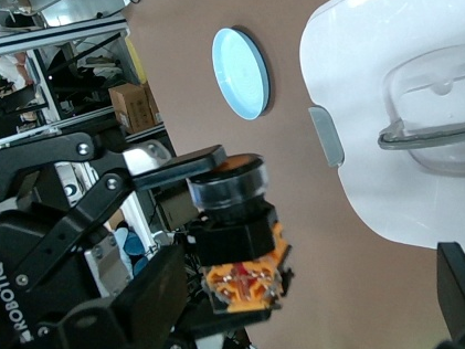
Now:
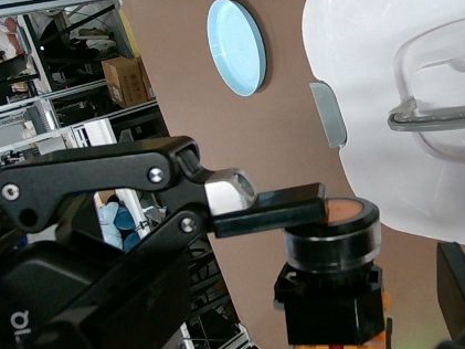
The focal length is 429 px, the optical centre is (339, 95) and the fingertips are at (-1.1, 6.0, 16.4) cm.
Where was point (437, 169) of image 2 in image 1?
[428, 183]
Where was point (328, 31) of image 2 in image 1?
[323, 60]
